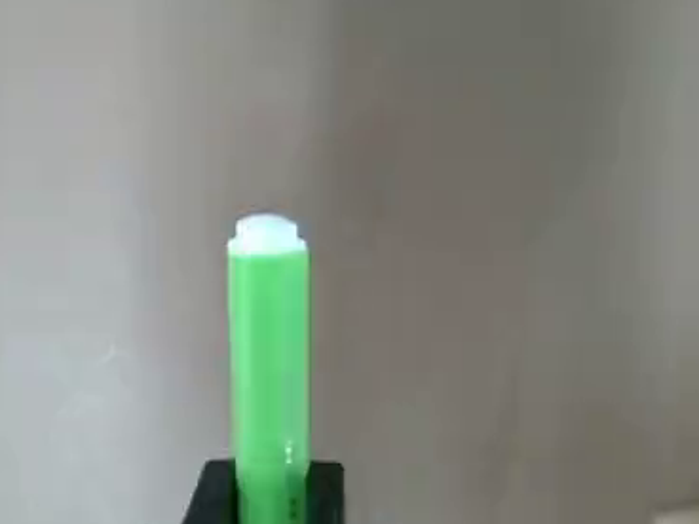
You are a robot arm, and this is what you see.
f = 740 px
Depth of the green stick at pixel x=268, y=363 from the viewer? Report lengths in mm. 148 millimeters.
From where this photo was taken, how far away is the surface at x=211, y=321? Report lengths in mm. 339 millimeters.
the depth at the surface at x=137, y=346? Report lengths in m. 0.335 meters.
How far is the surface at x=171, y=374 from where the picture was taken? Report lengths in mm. 339 millimeters.
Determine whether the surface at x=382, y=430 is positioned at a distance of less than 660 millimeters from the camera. Yes.
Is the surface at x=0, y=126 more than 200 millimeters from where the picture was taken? Yes.
